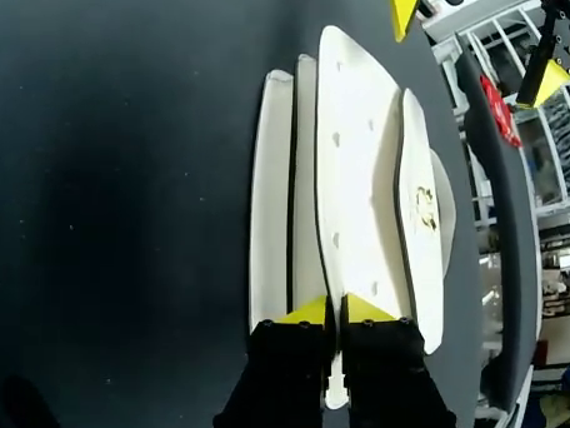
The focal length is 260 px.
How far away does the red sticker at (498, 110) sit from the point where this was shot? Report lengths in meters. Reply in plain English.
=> Seen from the camera, the red sticker at (498, 110) lies at a depth of 0.768 m.
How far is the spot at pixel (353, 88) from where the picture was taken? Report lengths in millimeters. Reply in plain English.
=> The estimated depth of the spot at pixel (353, 88) from the camera is 131 mm.
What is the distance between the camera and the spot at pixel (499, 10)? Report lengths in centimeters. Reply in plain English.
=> In this image, the depth of the spot at pixel (499, 10) is roughly 166.1 cm.
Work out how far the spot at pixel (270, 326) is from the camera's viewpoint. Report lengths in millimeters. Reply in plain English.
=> The distance from the camera to the spot at pixel (270, 326) is 83 mm.
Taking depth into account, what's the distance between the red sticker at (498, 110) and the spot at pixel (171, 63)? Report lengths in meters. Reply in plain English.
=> The segment joining the red sticker at (498, 110) and the spot at pixel (171, 63) has a length of 1.182 m.
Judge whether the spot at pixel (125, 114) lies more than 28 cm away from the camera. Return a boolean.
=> false
